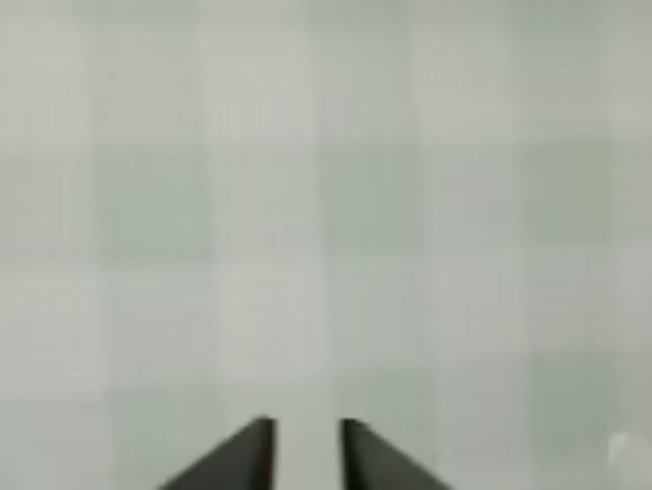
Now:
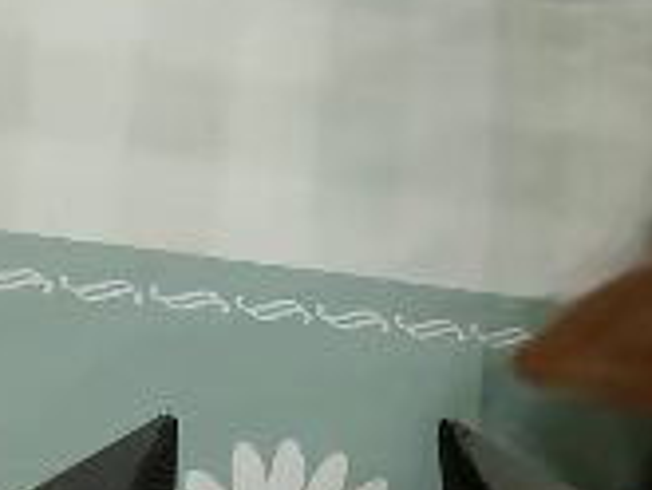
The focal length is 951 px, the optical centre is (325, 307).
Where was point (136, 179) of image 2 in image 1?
out of view
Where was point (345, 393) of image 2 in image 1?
out of view
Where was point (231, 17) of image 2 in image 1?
out of view
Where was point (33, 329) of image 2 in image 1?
out of view
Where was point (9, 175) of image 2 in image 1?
out of view
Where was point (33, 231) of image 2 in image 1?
out of view
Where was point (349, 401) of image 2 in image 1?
out of view
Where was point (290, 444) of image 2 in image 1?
out of view
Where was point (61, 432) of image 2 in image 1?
out of view
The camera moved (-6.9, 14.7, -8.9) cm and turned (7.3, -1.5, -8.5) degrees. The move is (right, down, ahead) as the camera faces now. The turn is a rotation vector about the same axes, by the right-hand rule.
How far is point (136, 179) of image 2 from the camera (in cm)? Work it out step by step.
Same point in image 1: out of view, so can't triangulate
Estimated depth ≈ 38.1 cm
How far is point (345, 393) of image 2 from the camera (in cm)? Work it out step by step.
Same point in image 1: out of view, so can't triangulate
Estimated depth ≈ 39.3 cm
